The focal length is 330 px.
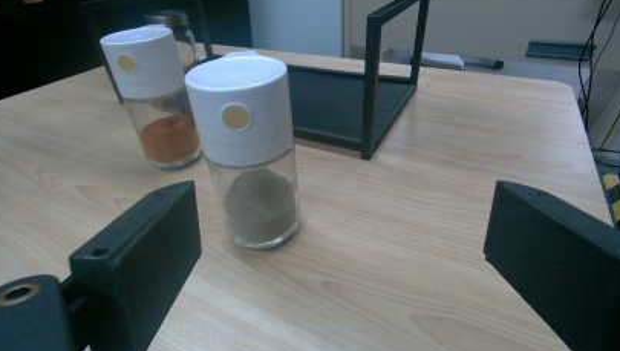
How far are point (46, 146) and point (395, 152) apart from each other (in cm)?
43.0

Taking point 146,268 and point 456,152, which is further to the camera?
point 456,152

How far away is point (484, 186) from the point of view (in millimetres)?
315

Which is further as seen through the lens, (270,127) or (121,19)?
(121,19)

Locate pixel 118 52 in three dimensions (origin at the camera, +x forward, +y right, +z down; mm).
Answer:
(281, -162, -104)

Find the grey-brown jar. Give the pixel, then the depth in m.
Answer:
(250, 154), 0.206 m

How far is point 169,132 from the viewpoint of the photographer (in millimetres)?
330

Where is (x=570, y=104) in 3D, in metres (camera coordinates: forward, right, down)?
(0.447, 0.356, -0.096)

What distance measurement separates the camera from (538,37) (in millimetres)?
1349

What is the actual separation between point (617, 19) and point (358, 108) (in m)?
1.40

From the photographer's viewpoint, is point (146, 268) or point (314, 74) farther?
point (314, 74)

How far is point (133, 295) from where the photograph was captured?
6.6cm

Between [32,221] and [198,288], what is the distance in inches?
7.48

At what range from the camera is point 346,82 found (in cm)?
52.5

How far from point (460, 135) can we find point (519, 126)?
82mm

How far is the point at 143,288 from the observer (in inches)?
2.70

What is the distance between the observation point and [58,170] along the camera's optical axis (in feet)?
1.22

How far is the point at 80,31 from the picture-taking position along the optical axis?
1097 mm
